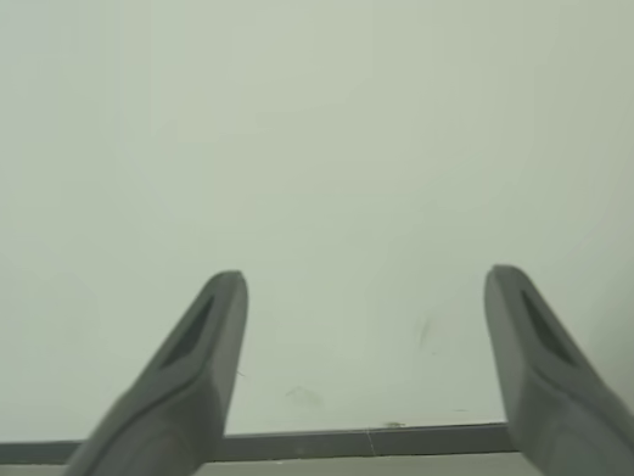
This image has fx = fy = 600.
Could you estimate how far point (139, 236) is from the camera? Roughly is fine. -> Around 68 cm.
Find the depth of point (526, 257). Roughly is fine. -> The camera is 57 cm from point (526, 257).
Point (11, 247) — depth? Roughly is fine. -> Somewhere near 73 cm.
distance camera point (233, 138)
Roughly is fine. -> It's about 59 cm away.
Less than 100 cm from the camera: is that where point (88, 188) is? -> Yes.
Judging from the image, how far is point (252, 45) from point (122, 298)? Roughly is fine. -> Approximately 35 cm.
